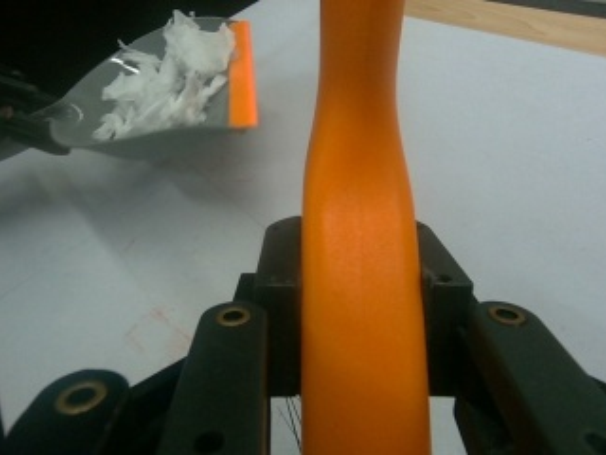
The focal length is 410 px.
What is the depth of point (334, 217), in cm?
8.3
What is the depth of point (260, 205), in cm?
31.6
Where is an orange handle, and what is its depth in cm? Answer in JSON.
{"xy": [362, 382], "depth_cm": 7.1}
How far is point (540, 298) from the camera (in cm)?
22.0
